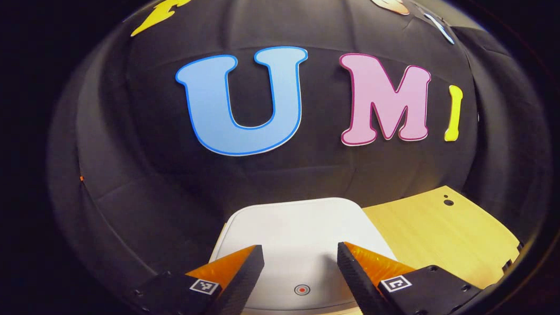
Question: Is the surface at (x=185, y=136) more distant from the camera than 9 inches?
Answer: Yes

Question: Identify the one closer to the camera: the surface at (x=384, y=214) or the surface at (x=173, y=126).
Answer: The surface at (x=173, y=126)

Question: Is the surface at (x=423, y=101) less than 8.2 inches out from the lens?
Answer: No

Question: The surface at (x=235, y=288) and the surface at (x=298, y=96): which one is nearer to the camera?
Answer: The surface at (x=235, y=288)

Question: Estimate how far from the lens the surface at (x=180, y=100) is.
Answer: 14.2 inches

